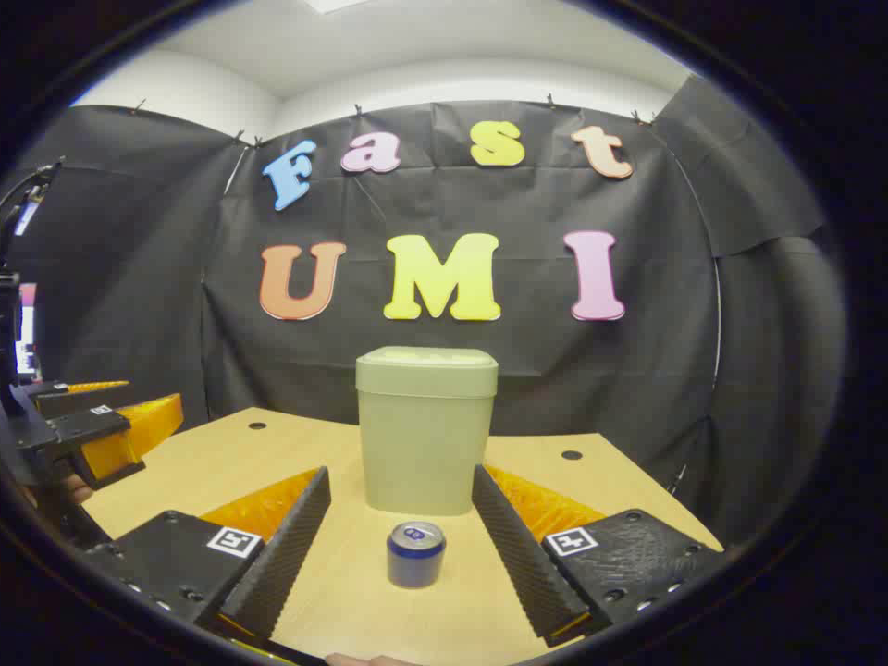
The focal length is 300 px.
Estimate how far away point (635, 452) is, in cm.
65.3
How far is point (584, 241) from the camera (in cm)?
70.2
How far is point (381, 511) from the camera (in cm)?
43.3
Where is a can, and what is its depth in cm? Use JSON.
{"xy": [414, 539], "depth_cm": 23.2}
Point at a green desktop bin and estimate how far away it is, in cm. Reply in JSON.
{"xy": [423, 385], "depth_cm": 38.3}
